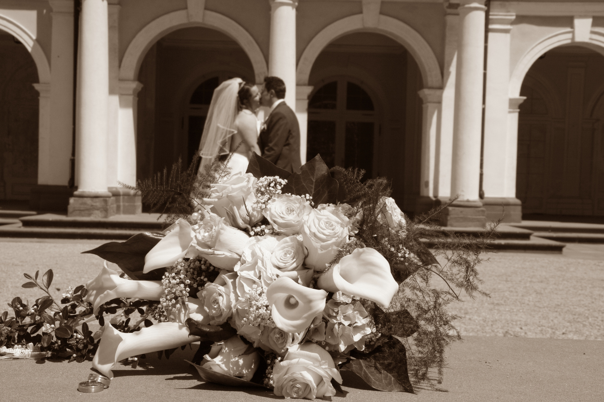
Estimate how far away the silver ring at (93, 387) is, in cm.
143.5
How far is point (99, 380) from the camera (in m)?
1.459
